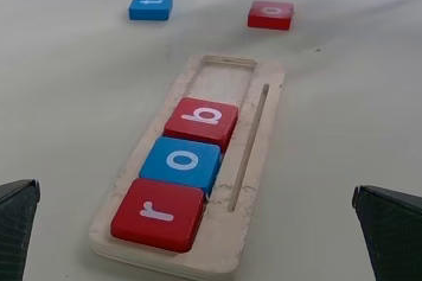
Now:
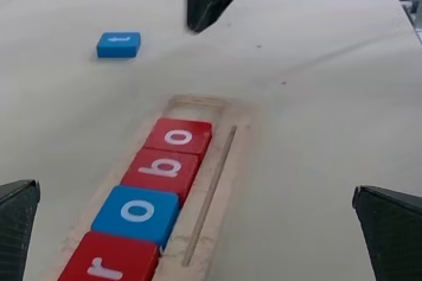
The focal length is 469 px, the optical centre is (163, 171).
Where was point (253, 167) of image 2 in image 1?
[289, 126]
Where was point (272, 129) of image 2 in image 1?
[307, 91]
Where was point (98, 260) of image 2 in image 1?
[149, 203]
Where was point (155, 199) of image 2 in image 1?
[199, 150]
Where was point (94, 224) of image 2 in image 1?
[141, 171]
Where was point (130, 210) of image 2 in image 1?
[176, 159]
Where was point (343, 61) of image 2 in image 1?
[376, 28]
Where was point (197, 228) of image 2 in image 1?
[239, 178]
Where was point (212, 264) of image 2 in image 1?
[254, 213]
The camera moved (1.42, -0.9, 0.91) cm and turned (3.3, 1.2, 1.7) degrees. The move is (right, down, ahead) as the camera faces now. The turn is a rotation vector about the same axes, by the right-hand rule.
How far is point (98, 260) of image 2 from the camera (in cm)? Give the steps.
In image 1: (149, 203)
Lens distortion: small
With the camera's turn undone = (149, 203) rotated by (-3.3, -1.2, -1.7) degrees = (140, 231)
Disparity in x = 140 − 98 = 42 px
Pixels from centre = 140 − 163 = -23 px
Depth = (focal length × move right − pixels from centre × move ahead) / disparity = (469 × 1.42 − (-23) × 0.91) / 42 = (665.98 − (-20.93)) / 42 = 686.91 / 42 = 16.4 cm
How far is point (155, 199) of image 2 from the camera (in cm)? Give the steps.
In image 1: (199, 150)
Lens distortion: small
With the camera's turn undone = (199, 150) rotated by (-3.3, -1.2, -1.7) degrees = (189, 176)
Disparity in x = 189 − 155 = 34 px
Pixels from centre = 189 − 163 = 26 px
Depth = (focal length × move right − pixels from centre × move ahead) / disparity = (469 × 1.42 − 26 × 0.91) / 34 = (665.98 − 23.66) / 34 = 642.32 / 34 = 18.9 cm
